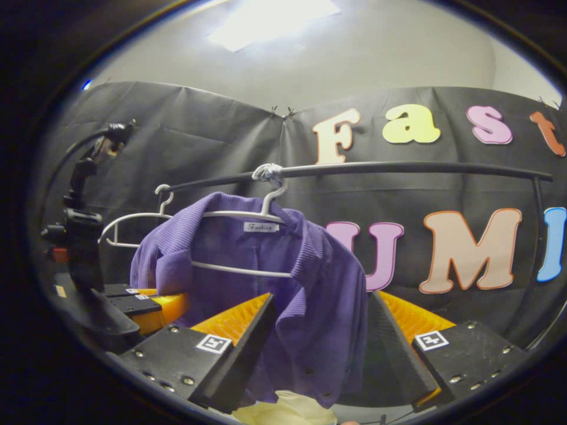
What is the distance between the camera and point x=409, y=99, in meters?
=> 0.572 m
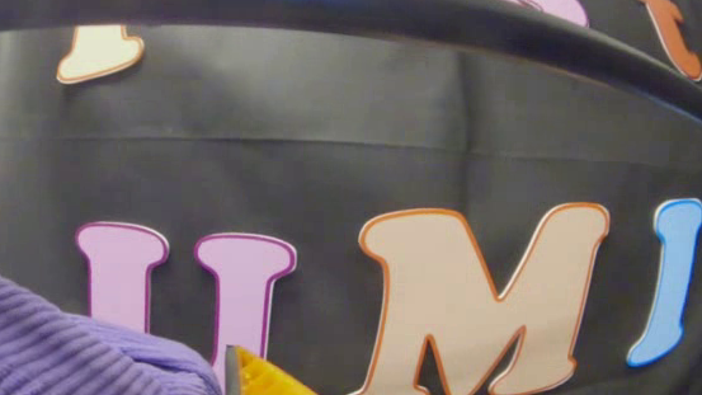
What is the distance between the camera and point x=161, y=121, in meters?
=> 0.486 m
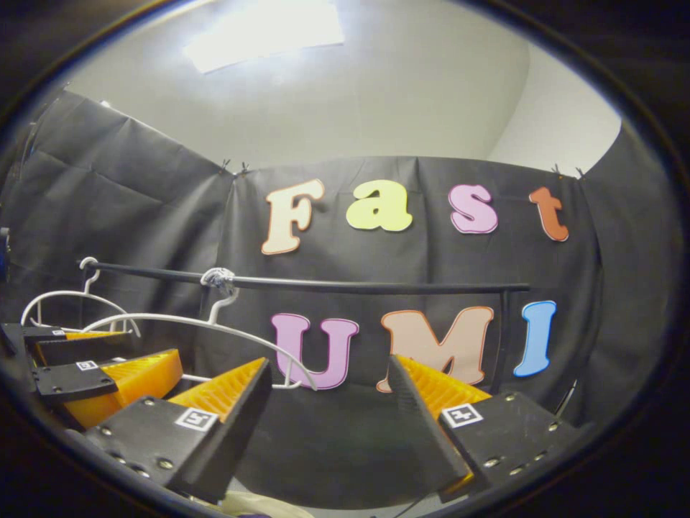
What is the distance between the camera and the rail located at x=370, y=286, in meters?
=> 0.315 m
